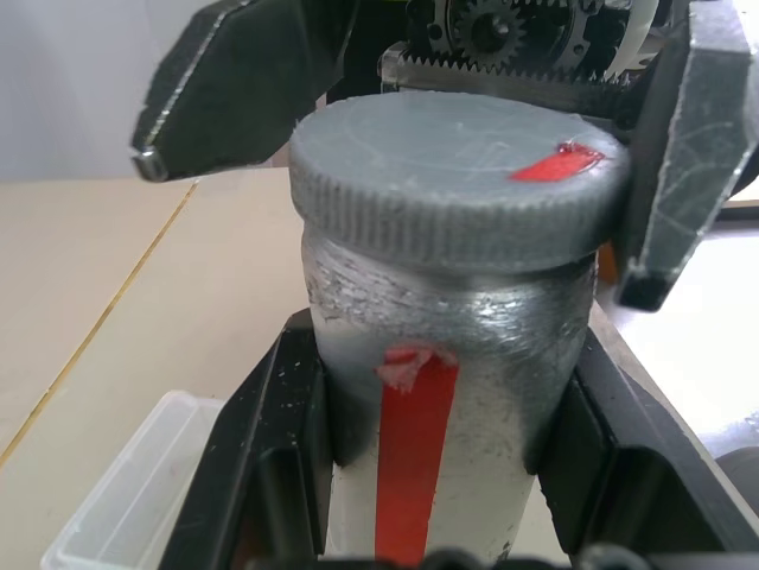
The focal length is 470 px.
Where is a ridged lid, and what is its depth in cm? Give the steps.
Position in the image: (431, 178)
Endpoints: (291, 169), (624, 192)
Apparent size = sqrt((624 - 291)^2 + (192 - 169)^2) = 334 px
Real size: about 4.1 cm
Depth = focal length * real size / apparent size = 470 * 4.1 / 334 = 5.8 cm
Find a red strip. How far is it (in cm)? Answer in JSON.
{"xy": [418, 374], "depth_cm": 6.0}
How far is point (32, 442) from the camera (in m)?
0.262
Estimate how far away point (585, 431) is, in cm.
6.4
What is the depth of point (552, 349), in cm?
6.1
